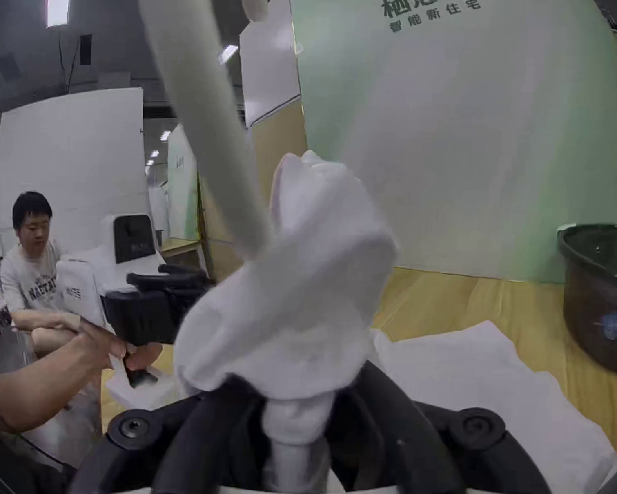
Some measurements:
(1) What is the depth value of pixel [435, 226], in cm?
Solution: 56.2 cm
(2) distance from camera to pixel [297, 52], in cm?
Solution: 73.1 cm
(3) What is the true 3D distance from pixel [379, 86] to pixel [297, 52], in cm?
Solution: 45.1 cm
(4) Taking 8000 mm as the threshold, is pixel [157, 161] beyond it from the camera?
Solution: No
